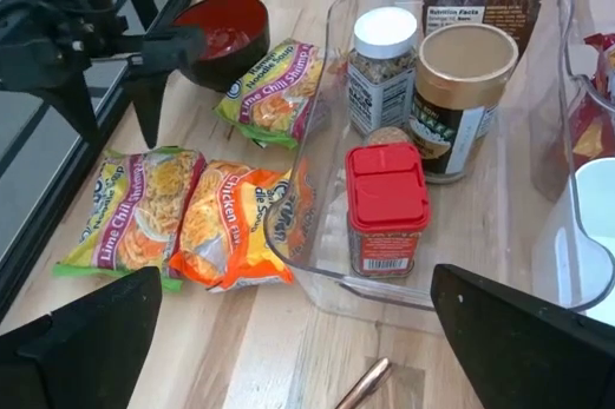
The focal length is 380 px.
Teleop check — nudging the hand 140 mm forward, would it still be short of the jar at (381, 54)? Answer: yes
If you want to line up with the red-lidded container at (387, 193), is it a left or a right move? Tell me briefly. Answer: right
Estimate the left/right move needed to align the gripper with the jar at (381, 54). Roughly is fine. Tell me briefly. Answer: Roughly 72 mm to the right for the jar at (381, 54).
What is the depth value of the red-lidded container at (387, 193)? Roughly is fine. Tell me briefly. Answer: Roughly 237 mm from the viewpoint.
